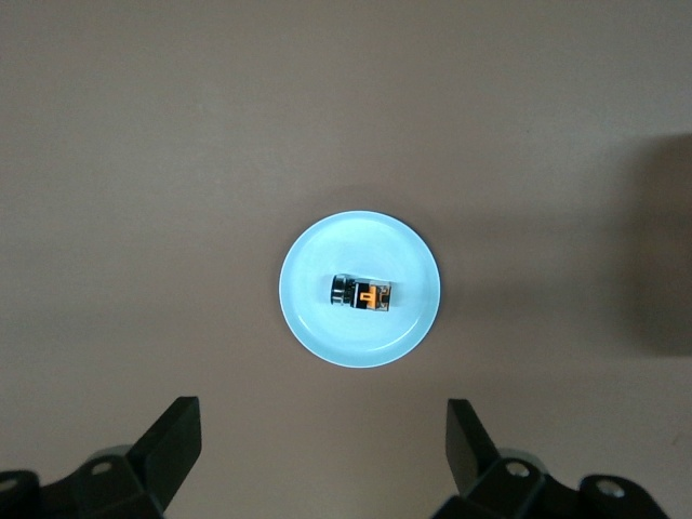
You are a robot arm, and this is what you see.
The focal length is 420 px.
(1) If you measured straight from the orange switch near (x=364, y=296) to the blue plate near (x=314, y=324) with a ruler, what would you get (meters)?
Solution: around 0.083 meters
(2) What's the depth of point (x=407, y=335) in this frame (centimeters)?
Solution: around 50.1 centimeters
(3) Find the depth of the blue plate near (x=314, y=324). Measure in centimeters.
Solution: around 50.9 centimeters
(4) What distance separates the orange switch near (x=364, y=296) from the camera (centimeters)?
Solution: around 46.7 centimeters
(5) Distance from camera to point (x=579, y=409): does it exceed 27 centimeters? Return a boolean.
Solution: true
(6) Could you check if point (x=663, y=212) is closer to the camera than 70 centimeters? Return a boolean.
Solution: true
